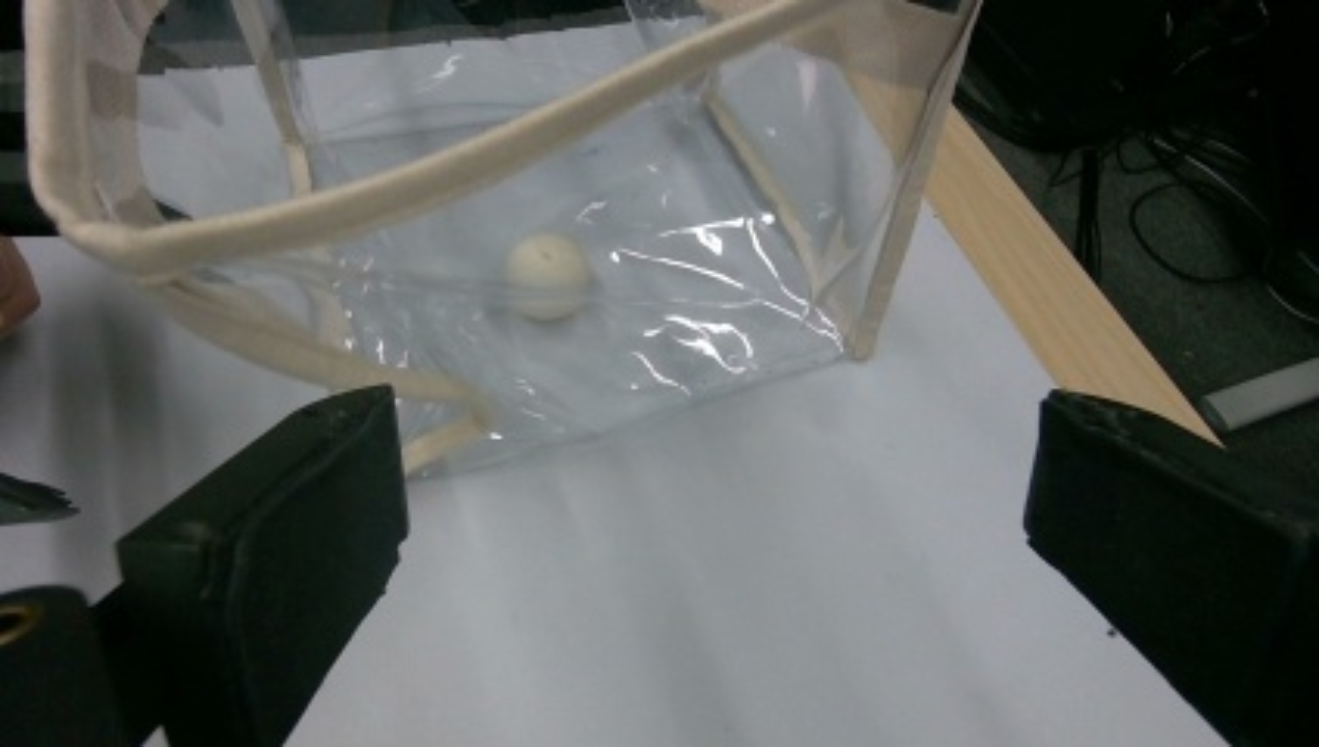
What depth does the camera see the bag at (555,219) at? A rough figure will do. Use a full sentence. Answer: The camera sees the bag at (555,219) at a depth of 36 cm.
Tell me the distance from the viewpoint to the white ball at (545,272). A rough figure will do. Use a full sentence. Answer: The distance between the lens and the white ball at (545,272) is 33 cm.
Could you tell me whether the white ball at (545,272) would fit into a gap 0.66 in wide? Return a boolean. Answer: false
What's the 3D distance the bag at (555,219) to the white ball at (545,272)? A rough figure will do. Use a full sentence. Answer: The distance from the bag at (555,219) to the white ball at (545,272) is 5 cm.
